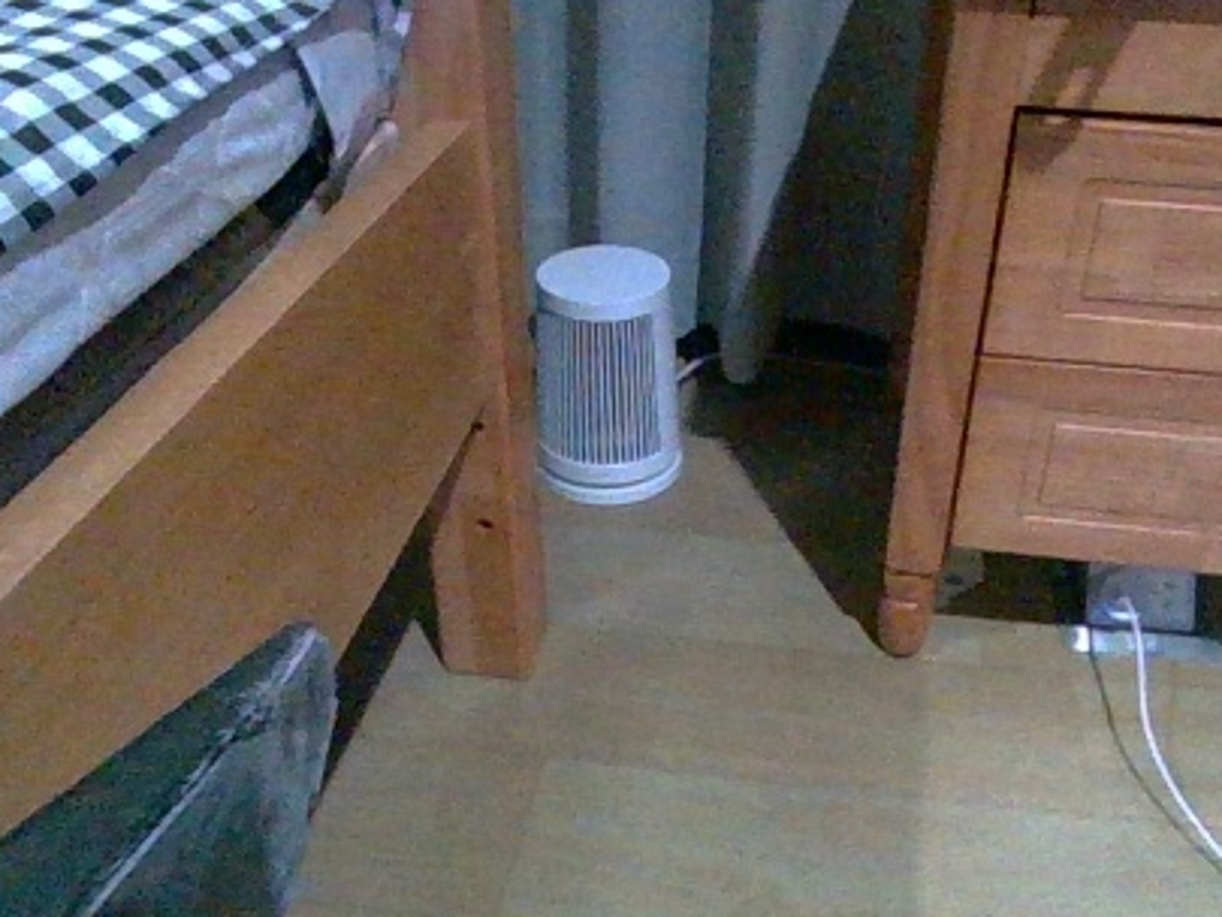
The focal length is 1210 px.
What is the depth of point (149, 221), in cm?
37.6
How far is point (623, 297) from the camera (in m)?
0.940
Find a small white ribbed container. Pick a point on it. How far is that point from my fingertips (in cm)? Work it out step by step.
Where the fingertips would meet: at (807, 677), depth ≈ 10.2 cm
Small white ribbed container: at (604, 330), depth ≈ 93.3 cm
Forward = object depth - fingertip depth = 93.3 - 10.2 = 83.1 cm
Right of the fingertips ≈ -8.4 cm
Down from the fingertips ≈ -9.4 cm
Distance = √(forward² + right² + down²) = √(83.1² + (-8.4)² + (-9.4)²) = 84.1 cm
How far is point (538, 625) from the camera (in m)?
0.848
